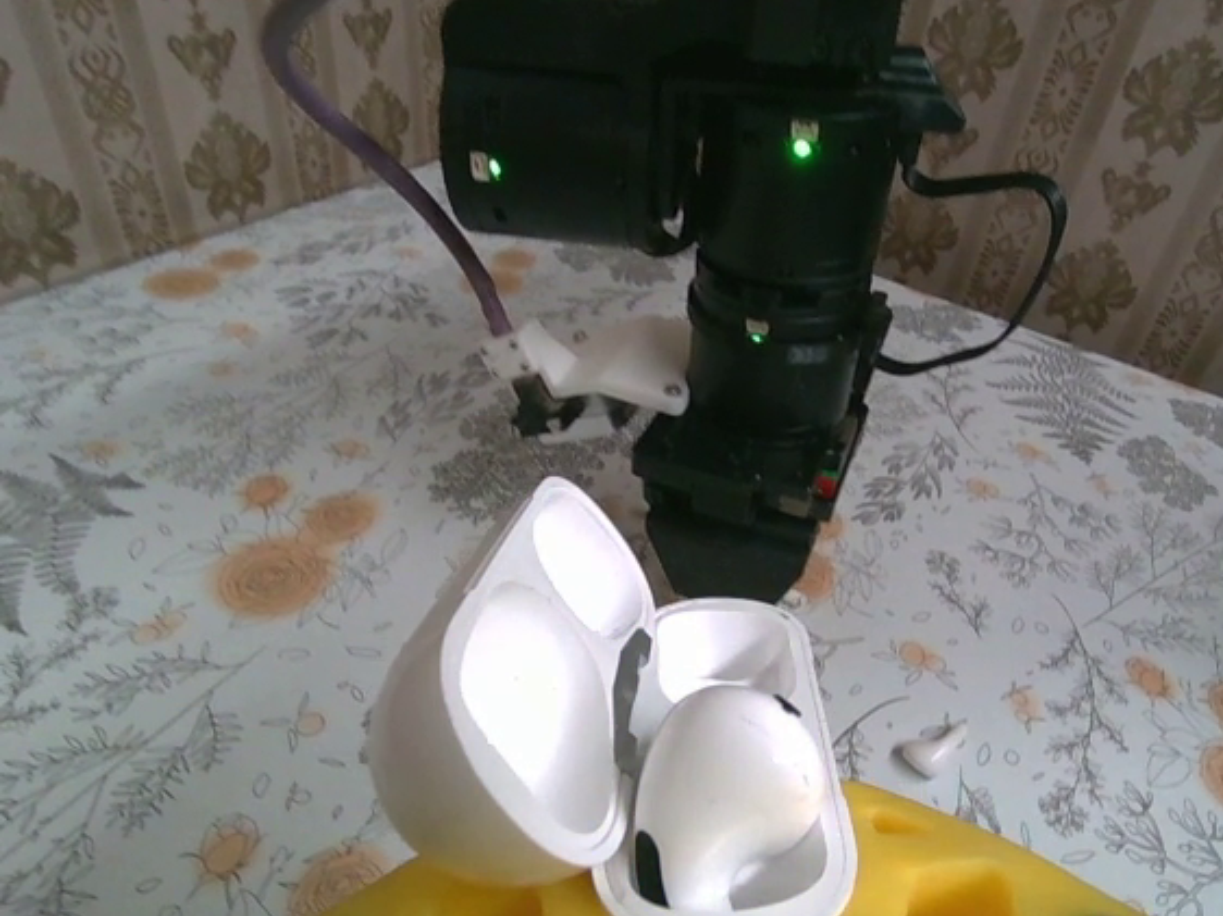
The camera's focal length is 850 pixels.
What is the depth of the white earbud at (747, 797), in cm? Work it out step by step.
Physical size ~ 1.5 cm
Opposite edges: (636, 797), (825, 797)
Apparent size = 825 - 636 = 189 px
Depth = focal length * physical size / apparent size = 850 * 1.5 / 189 = 6.7 cm
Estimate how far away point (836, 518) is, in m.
0.422
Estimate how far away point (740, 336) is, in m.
0.261
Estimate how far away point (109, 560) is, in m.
0.336
